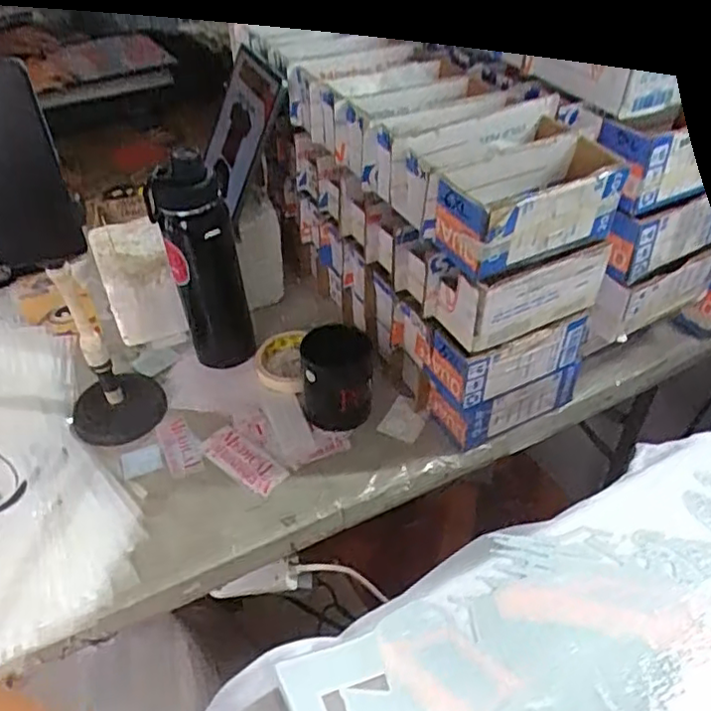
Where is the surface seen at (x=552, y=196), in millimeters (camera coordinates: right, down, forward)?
(157, -127, 513)

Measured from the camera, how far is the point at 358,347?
0.676m

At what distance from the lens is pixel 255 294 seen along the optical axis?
0.931 m

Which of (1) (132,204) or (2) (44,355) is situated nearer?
(2) (44,355)

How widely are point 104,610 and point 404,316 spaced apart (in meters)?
0.406

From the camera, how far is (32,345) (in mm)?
898

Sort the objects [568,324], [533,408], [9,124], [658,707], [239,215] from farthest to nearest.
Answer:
1. [239,215]
2. [533,408]
3. [568,324]
4. [9,124]
5. [658,707]

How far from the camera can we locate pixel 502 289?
1.828ft

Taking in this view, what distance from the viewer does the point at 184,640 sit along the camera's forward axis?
1.002m

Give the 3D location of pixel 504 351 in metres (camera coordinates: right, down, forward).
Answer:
(0.143, -0.004, 0.617)

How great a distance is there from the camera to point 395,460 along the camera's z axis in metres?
0.716

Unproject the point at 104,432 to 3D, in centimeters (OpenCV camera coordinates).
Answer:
(-29.8, 9.1, 76.3)

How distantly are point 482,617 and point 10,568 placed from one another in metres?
0.449

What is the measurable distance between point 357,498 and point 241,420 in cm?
17.0

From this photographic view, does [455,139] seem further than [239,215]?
No

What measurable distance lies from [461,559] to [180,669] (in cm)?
61.8

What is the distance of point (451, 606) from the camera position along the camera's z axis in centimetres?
45.2

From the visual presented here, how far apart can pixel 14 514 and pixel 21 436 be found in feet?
0.420

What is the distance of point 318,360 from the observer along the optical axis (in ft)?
2.316

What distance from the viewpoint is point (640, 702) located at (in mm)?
396

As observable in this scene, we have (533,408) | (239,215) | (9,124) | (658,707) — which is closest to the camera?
(658,707)

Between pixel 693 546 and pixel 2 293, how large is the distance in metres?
0.982

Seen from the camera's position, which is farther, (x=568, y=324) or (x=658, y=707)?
(x=568, y=324)
